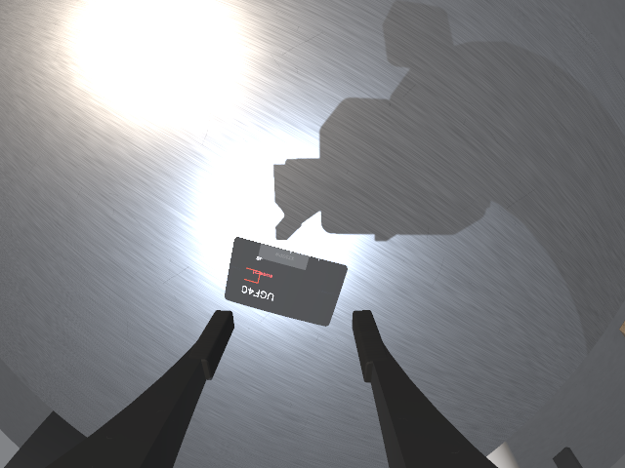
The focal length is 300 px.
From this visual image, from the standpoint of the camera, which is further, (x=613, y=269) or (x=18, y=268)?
(x=18, y=268)

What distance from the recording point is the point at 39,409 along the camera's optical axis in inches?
52.12

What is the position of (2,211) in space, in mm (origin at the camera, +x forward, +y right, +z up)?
(223, -372, 28)

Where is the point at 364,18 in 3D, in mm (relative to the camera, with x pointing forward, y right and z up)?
(171, 37, 152)

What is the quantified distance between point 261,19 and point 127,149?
0.467 ft

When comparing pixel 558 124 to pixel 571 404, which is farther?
pixel 571 404

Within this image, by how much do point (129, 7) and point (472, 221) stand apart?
1.090 ft

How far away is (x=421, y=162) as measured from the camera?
0.643 ft

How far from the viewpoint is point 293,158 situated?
20.0cm

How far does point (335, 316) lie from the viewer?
22.9 cm

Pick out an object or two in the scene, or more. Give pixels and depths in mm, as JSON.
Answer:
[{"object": "card", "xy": [283, 282], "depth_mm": 222}]

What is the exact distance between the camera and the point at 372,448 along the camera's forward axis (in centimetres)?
27.2

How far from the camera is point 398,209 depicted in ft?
0.673

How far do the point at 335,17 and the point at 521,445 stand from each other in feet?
6.814

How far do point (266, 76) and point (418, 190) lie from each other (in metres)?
0.133

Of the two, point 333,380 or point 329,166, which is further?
point 333,380

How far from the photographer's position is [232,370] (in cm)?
24.9

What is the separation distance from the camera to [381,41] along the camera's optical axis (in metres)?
0.175
